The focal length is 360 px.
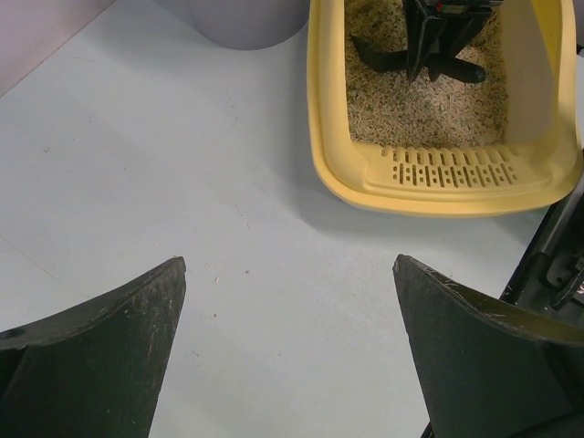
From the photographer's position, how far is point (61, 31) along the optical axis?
54.1cm

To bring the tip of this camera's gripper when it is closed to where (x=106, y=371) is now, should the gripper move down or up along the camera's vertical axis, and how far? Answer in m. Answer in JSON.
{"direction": "down", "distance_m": 0.019}

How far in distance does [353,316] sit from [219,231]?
0.186 meters

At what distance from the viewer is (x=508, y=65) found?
46.9 centimetres

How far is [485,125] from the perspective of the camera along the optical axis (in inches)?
18.17

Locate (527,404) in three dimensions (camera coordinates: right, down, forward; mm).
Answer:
(44, 35, 67)

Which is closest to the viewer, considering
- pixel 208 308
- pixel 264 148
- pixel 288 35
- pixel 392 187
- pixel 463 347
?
pixel 463 347

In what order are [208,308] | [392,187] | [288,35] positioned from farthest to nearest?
[288,35] → [208,308] → [392,187]

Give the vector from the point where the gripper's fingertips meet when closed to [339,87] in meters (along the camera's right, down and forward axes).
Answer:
(0.047, -0.154, 0.210)

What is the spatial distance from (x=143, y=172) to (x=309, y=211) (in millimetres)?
224

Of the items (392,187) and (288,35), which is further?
(288,35)

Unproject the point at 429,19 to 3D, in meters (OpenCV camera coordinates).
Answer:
(0.128, -0.193, 0.338)

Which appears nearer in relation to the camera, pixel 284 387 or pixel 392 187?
pixel 392 187

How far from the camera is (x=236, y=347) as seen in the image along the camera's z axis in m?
0.388

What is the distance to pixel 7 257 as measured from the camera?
1.420 ft

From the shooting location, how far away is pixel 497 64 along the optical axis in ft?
1.564

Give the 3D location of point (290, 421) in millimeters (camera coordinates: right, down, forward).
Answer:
(-5, 204, 362)

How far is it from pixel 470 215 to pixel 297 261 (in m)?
0.189

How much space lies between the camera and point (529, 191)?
1.113 ft

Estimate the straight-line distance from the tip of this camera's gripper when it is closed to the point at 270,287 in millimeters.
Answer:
266

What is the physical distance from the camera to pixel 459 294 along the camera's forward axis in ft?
0.332

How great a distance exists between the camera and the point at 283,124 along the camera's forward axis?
18.89 inches

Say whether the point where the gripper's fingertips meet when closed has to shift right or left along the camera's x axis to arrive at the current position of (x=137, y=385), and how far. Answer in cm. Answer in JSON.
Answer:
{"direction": "left", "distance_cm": 4.5}

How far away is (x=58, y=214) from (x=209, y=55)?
305 millimetres

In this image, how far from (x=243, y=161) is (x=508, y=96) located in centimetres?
36.0

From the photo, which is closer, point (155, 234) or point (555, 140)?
point (555, 140)
